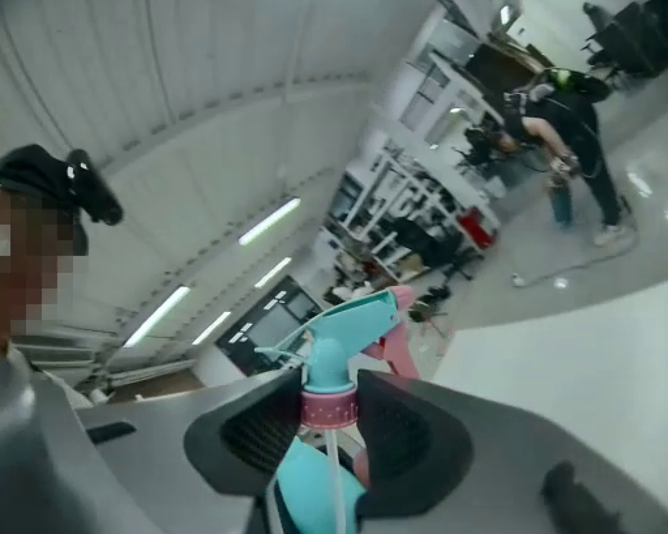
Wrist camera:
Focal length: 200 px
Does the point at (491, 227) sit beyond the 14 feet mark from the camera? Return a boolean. false
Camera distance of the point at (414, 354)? around 6.8 feet
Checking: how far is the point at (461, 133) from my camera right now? around 19.0 feet
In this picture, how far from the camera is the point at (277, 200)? around 11.8 feet
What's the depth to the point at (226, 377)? around 15.9 feet
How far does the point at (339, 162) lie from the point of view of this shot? around 13.6 feet
